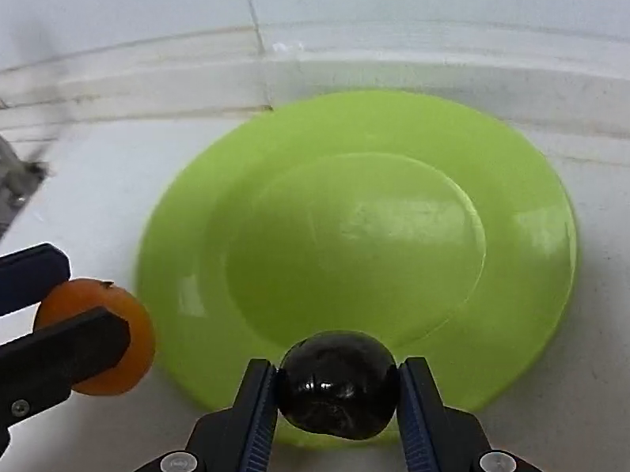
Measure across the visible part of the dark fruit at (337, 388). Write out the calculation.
True span ~ 2.5 cm
Edges: (329, 434), (348, 332)
Span in pixels = sqrt((348 - 329)**2 + (434 - 332)**2) = 104 px
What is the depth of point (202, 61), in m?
0.319
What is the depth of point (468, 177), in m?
0.250
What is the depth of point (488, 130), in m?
0.259
